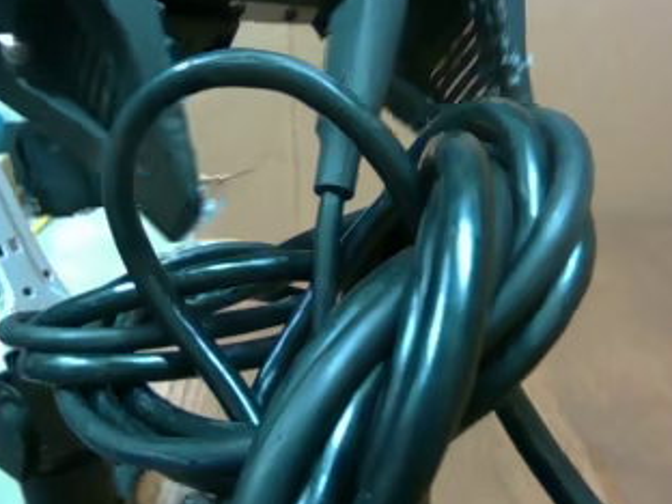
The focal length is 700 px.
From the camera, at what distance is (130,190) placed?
0.360 feet

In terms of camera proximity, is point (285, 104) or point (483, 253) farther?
point (285, 104)

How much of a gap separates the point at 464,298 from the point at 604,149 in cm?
102.3

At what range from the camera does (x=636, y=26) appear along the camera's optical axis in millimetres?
954

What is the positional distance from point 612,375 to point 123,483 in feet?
1.551

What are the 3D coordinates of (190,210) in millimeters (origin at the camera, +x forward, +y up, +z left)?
(127, 8, 27)

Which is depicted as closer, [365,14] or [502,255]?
[502,255]

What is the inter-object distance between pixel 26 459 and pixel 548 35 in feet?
2.699

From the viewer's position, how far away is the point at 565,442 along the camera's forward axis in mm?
600

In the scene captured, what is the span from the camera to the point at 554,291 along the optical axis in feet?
0.266

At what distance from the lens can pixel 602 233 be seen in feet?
3.418

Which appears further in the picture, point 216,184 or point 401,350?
point 216,184

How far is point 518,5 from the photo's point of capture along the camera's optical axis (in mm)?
189

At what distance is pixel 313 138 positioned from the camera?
3.317 ft

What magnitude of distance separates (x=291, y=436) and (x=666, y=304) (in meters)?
0.862

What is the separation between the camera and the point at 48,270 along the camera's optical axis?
0.421 meters

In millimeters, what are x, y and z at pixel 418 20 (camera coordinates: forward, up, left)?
(212, 68, -24)
